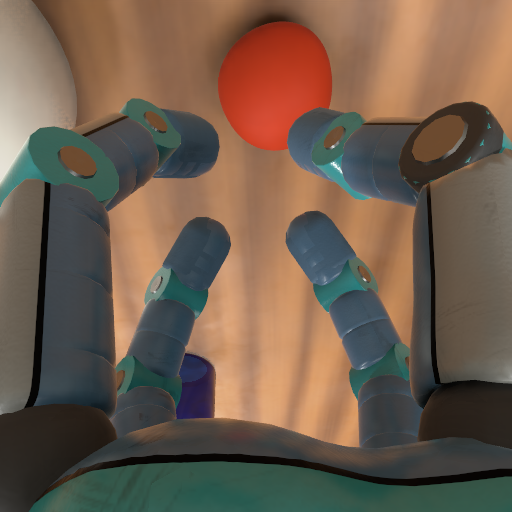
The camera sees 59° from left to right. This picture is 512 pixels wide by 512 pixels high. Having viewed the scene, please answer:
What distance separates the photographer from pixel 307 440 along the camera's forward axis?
0.039 m

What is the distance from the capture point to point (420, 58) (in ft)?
0.744

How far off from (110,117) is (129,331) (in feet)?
1.047

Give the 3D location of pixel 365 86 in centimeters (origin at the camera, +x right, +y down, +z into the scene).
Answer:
(5.8, -8.9, 23.6)

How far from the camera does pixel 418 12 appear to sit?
0.694 ft

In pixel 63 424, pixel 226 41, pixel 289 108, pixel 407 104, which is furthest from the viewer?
pixel 407 104

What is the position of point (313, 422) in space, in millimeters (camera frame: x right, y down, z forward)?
(66, 192, 516)

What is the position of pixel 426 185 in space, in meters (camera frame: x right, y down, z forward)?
(0.025, -0.010, 0.065)

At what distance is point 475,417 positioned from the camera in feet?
0.147

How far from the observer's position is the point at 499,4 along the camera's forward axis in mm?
210

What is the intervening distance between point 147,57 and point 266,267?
165mm

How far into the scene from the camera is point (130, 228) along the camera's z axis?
0.983ft

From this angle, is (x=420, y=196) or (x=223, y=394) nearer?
(x=420, y=196)

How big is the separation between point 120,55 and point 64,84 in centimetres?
3.1

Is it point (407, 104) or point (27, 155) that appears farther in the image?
point (407, 104)

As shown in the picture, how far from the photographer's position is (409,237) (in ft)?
1.033

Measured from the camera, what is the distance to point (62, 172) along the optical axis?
6.6 centimetres

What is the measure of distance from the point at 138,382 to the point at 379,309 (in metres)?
0.066

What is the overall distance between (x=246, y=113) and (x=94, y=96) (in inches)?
3.66

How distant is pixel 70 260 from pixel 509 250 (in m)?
0.054

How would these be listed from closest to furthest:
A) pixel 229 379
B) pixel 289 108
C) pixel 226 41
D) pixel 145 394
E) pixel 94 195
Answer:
pixel 94 195 → pixel 145 394 → pixel 289 108 → pixel 226 41 → pixel 229 379

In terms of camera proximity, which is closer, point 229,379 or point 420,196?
point 420,196

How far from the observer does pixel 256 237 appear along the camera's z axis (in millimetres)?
309
